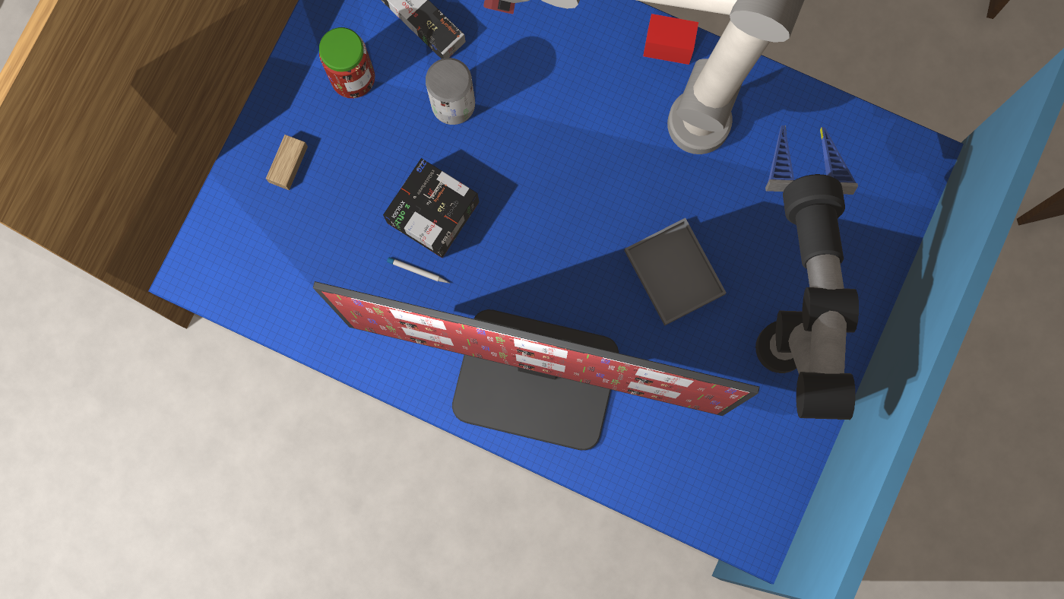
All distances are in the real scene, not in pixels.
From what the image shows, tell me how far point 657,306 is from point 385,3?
0.619 meters

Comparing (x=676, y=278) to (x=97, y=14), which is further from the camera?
(x=676, y=278)

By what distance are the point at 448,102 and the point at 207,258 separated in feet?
1.413

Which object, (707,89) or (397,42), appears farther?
(397,42)

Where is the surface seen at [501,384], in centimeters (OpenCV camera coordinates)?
(-4.4, 12.3, 208.2)

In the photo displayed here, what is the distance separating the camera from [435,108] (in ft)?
6.891

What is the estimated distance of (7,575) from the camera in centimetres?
274.7

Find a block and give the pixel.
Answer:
(286, 162)

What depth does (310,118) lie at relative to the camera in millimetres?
2158

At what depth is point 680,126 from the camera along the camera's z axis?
83.34 inches

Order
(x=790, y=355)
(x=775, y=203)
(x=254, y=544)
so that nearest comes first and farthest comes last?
(x=790, y=355) < (x=775, y=203) < (x=254, y=544)

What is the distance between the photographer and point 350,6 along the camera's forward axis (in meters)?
2.186

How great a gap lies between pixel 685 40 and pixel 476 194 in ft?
1.256

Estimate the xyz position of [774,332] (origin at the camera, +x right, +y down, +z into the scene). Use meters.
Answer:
(0.349, 0.048, 2.067)

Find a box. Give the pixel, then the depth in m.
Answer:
(431, 207), 2.073 m

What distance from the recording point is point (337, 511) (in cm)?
276.4

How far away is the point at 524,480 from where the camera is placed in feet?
9.094

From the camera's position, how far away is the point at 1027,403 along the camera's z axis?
9.159ft

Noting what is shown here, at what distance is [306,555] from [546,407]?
0.879m
